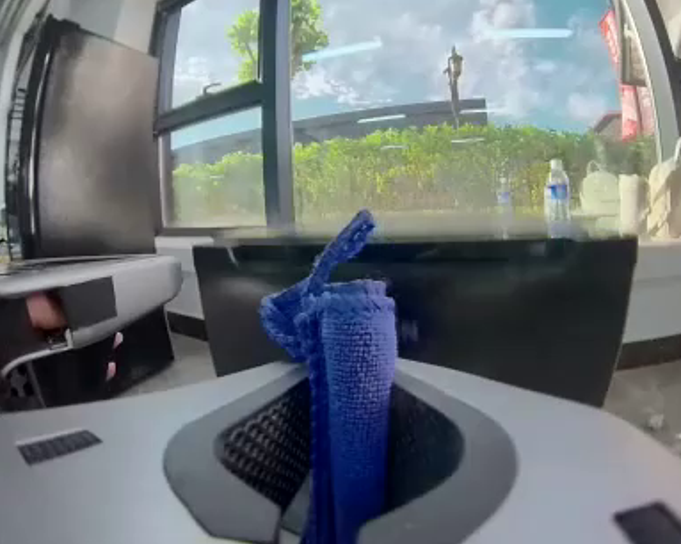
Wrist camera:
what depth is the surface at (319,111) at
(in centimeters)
100cm
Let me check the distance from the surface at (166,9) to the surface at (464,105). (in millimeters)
1920mm
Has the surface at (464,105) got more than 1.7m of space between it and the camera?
No
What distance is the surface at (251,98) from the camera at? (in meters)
1.03m
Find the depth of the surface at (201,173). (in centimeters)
128cm
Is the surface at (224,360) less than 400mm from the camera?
Yes
